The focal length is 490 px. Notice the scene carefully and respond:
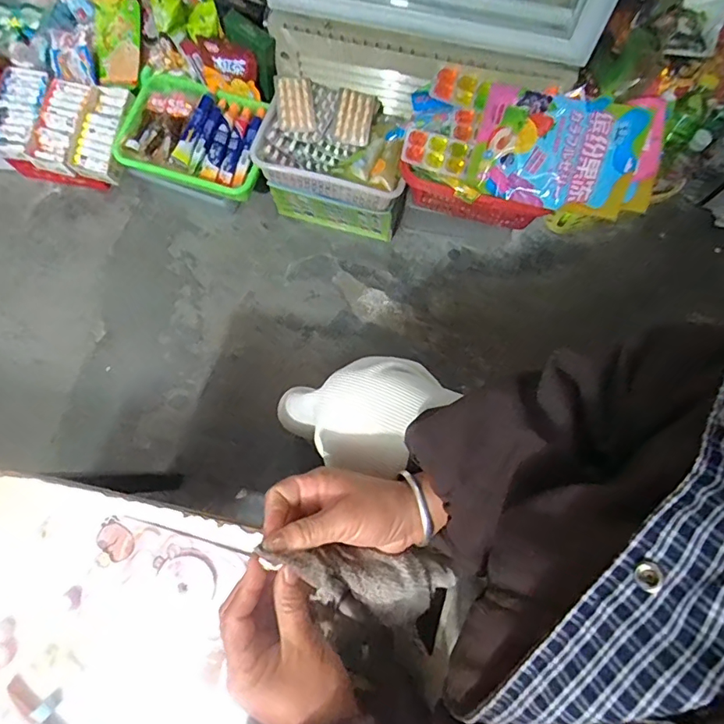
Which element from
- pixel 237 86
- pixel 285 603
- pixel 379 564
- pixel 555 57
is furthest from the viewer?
pixel 237 86

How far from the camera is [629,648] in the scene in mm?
184

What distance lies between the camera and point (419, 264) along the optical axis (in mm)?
958

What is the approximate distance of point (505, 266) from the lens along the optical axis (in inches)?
38.51

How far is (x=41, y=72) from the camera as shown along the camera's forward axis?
0.94 meters

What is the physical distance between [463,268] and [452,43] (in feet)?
1.24

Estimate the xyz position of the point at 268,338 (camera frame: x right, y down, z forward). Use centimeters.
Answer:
(-18.0, -4.6, 94.8)

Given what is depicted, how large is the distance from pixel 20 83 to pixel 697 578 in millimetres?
1229

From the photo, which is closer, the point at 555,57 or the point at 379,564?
the point at 379,564

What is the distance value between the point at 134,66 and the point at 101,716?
1.01 meters

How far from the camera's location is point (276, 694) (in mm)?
301

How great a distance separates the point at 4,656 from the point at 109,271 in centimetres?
72.2

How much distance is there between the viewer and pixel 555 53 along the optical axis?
0.73 meters

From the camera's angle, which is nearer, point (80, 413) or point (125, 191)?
point (80, 413)

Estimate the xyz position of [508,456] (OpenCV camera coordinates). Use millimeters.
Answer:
(102, 65, 343)

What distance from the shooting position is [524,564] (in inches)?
10.12

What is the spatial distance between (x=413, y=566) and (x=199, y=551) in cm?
20.4

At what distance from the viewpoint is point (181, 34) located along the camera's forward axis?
887mm

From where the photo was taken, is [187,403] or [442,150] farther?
[187,403]

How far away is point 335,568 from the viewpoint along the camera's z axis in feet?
1.15

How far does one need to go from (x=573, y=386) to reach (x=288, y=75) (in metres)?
0.79

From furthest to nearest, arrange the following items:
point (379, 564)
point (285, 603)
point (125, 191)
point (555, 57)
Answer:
point (125, 191), point (555, 57), point (379, 564), point (285, 603)

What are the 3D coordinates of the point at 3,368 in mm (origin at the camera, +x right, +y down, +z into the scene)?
(-690, 13, 948)
